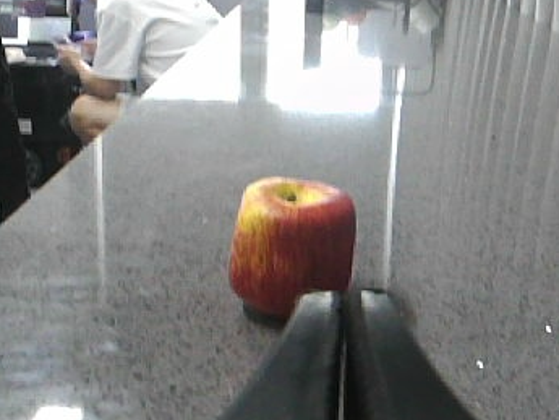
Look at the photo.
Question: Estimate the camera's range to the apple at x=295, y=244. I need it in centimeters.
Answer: 39.7cm

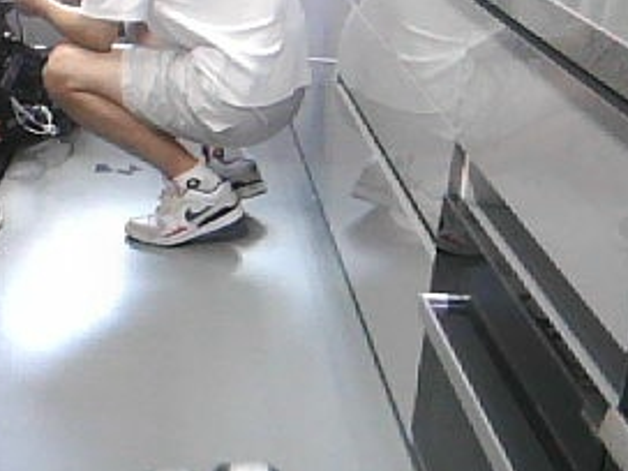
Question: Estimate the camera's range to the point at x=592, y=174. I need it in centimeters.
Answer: 102.1cm

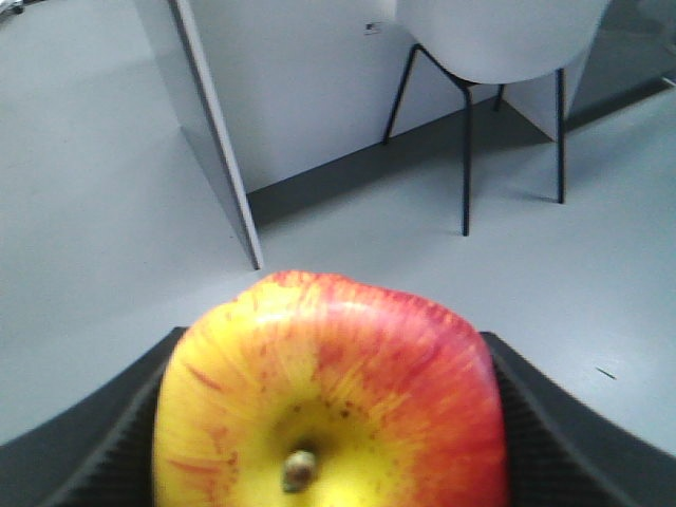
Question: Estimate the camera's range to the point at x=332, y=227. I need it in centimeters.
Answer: 169.9cm

